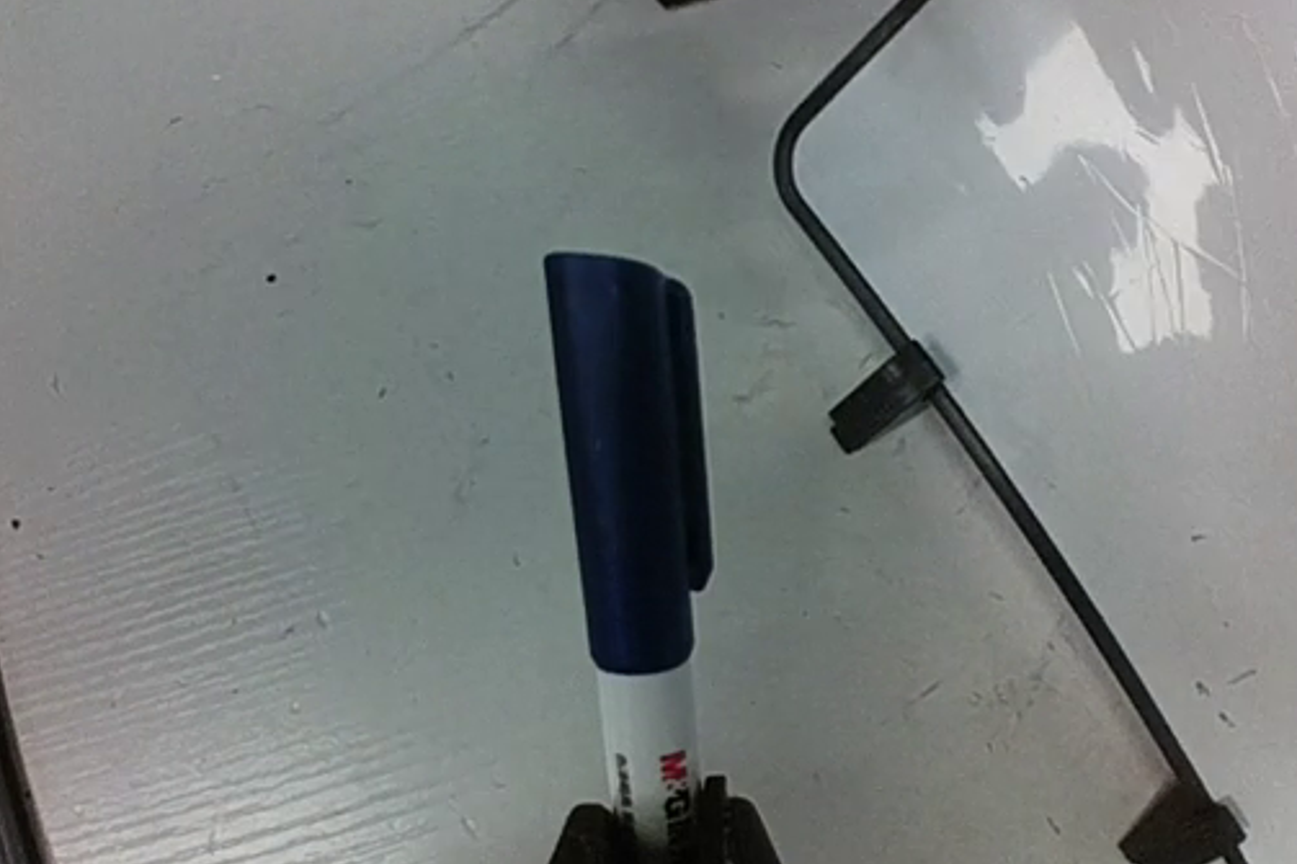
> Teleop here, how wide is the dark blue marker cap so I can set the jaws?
14 millimeters
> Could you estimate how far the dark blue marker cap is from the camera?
82 millimeters
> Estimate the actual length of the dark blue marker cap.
40 millimeters
